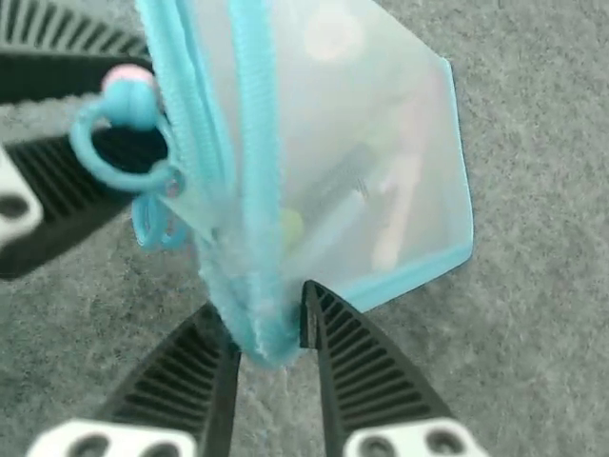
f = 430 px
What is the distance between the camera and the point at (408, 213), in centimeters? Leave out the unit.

24.0

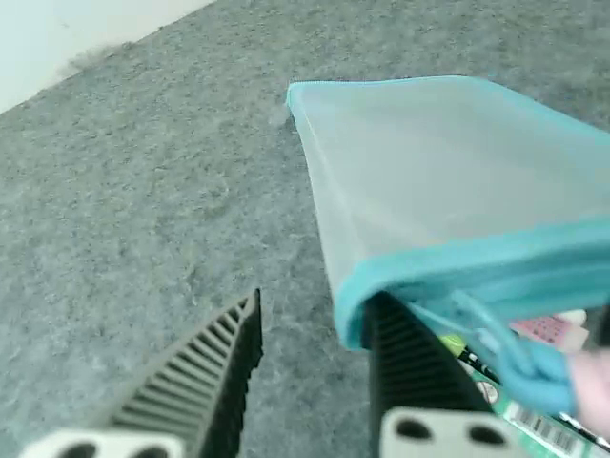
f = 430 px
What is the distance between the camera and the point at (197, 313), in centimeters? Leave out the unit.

22.5

